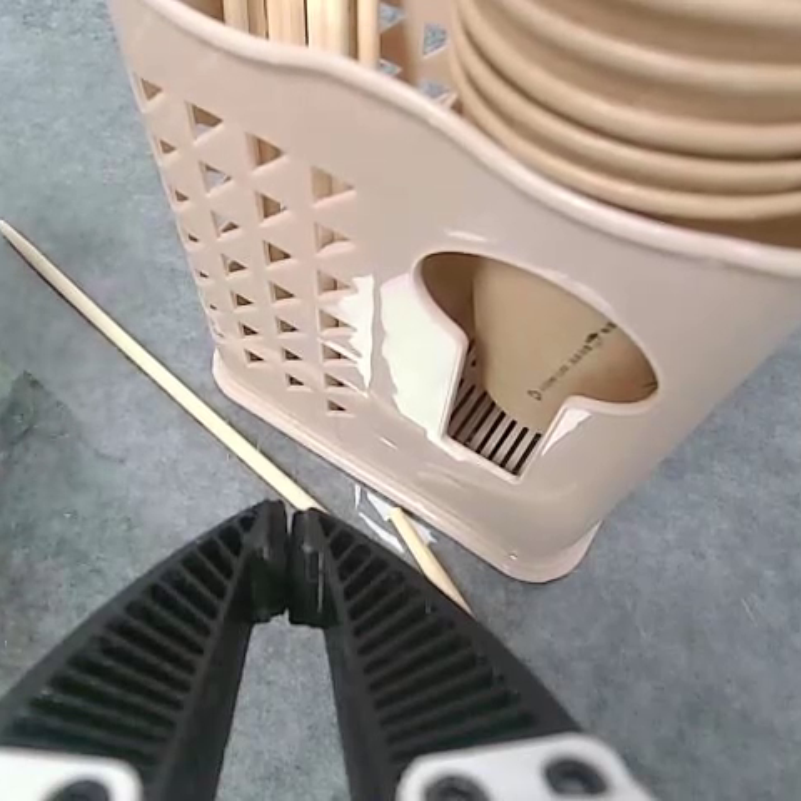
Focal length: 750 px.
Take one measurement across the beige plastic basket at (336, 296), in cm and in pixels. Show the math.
Real size ≈ 13.1 cm
Opposite edges: (134, 81), (699, 420)
Size in the image = √((699 − 134)² + (420 − 81)²) = 659 px
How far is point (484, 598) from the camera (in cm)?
23.7
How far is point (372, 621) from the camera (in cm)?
10.1
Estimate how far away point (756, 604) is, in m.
0.237
